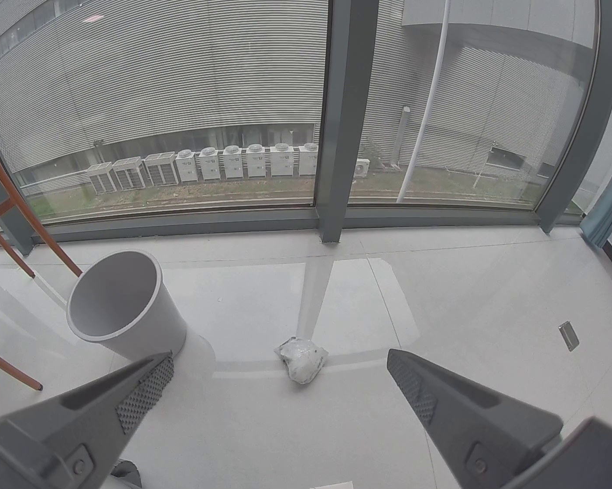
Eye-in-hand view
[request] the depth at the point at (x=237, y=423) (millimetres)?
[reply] Roughly 407 millimetres.
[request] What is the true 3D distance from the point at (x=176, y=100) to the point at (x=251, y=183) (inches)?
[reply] Roughly 15.4 inches.
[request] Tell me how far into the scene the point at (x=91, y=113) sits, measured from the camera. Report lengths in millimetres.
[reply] Roughly 490 millimetres.
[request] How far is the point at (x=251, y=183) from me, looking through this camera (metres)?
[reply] Roughly 0.824 metres.
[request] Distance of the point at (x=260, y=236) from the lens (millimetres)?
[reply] Roughly 842 millimetres.
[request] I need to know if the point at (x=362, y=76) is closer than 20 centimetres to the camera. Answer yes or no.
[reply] No.
